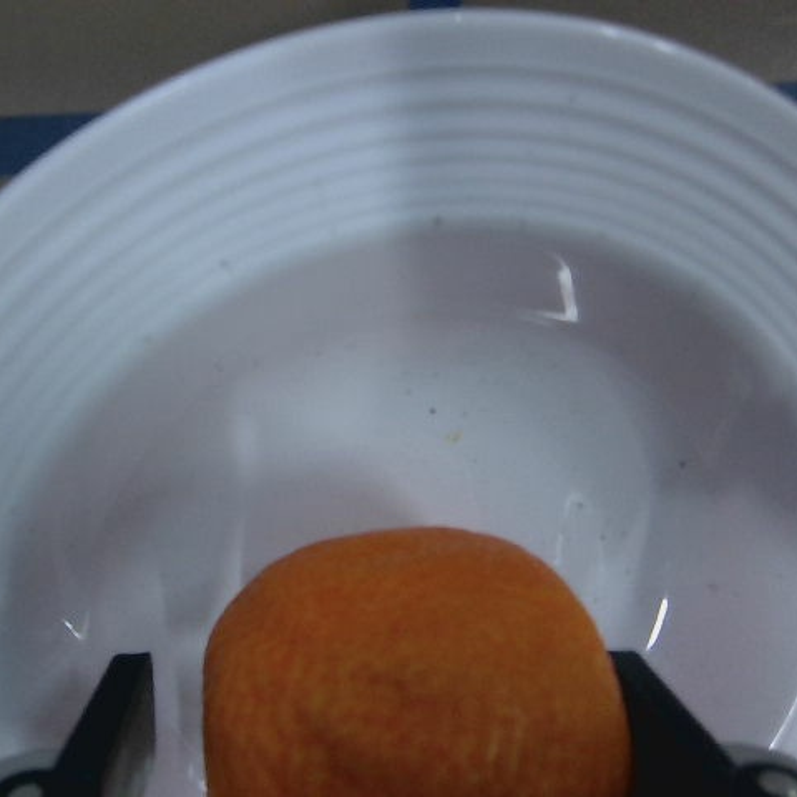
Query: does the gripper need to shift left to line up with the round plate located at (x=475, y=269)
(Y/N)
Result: N.
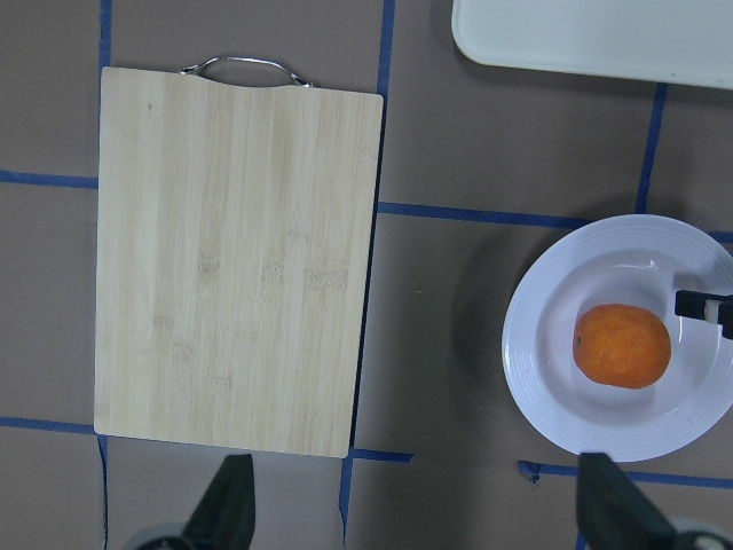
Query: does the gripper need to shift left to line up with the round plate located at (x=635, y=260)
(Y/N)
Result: N.
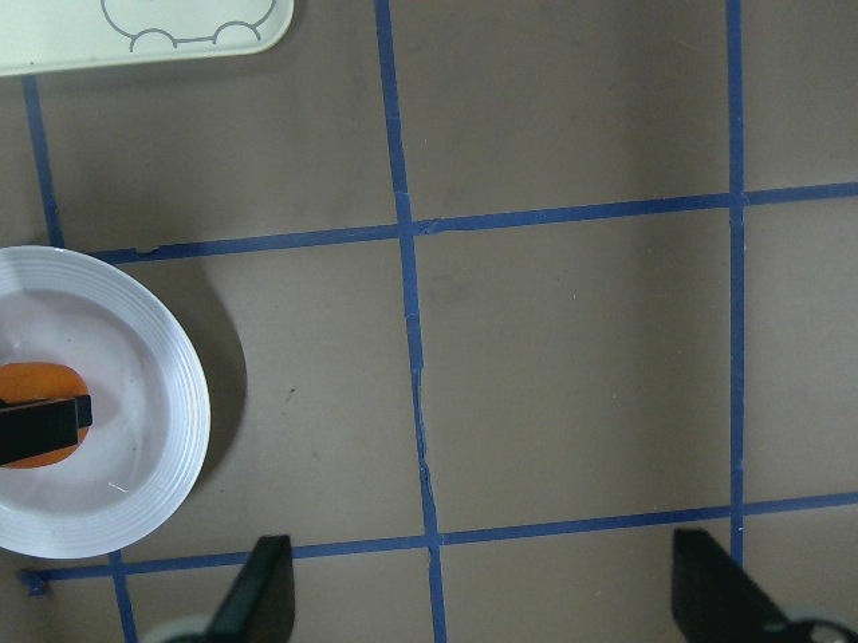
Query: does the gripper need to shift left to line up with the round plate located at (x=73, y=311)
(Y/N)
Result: Y.
